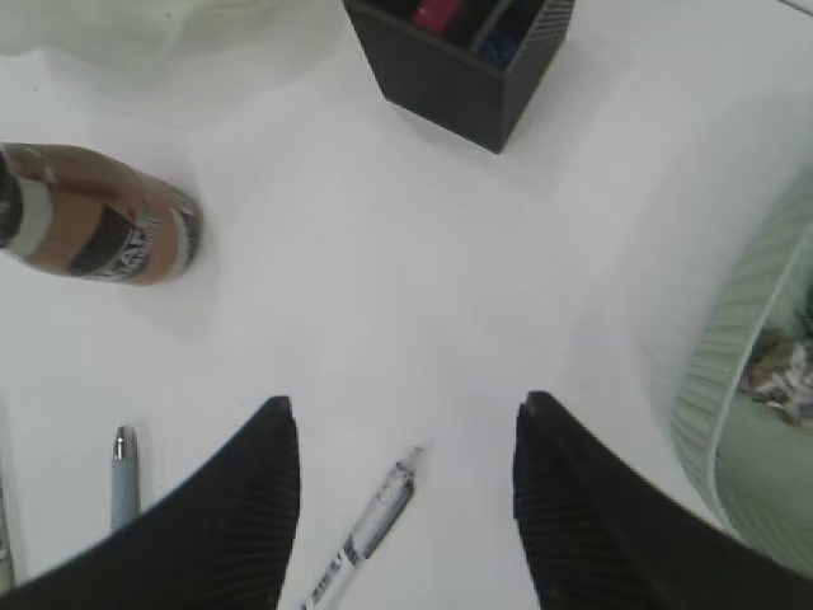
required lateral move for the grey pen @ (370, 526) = left
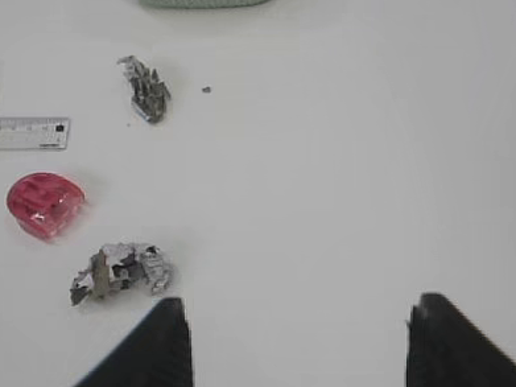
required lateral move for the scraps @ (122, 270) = left
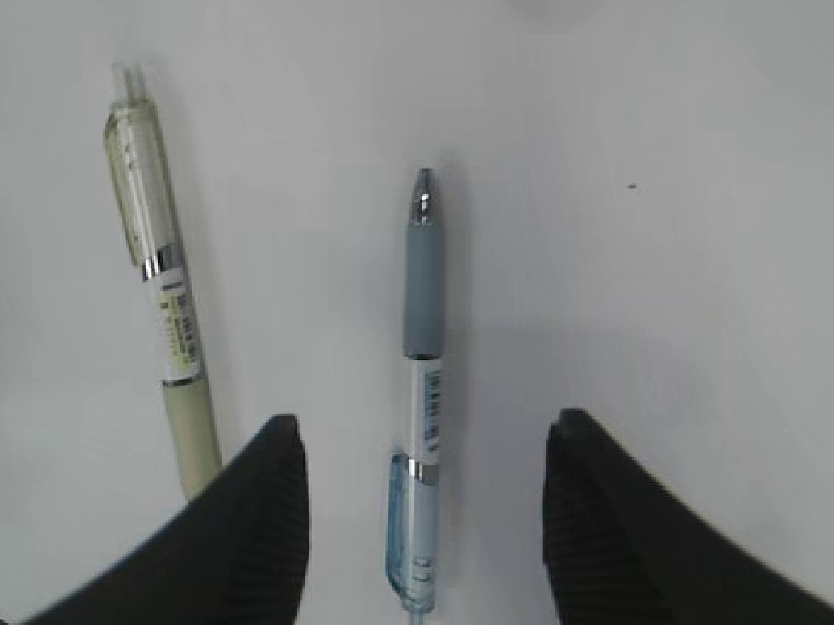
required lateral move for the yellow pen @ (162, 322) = left
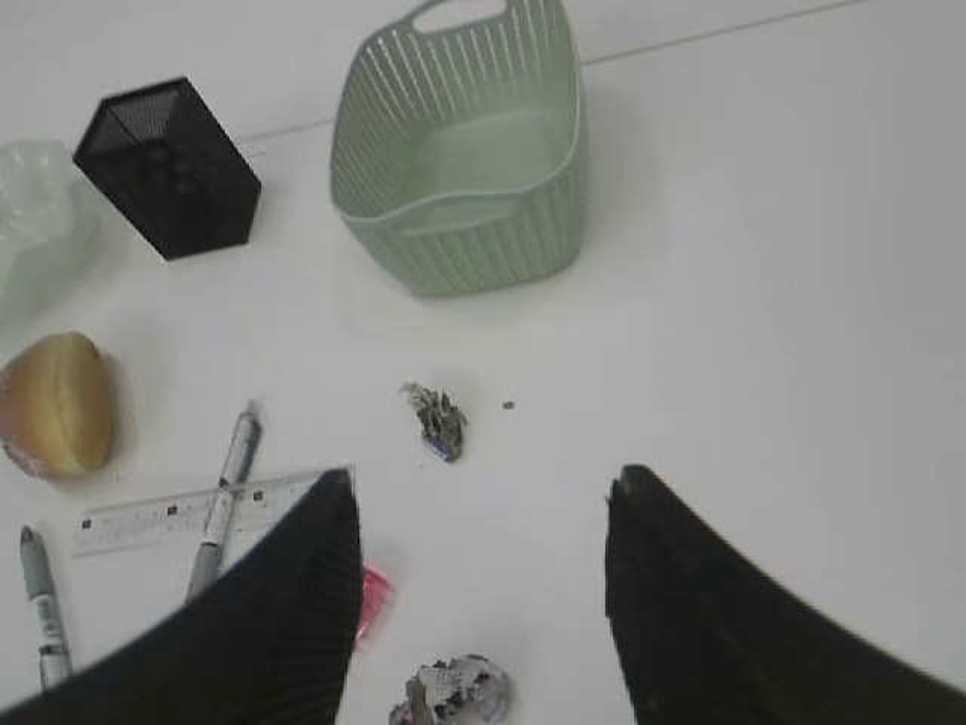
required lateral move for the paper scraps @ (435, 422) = left
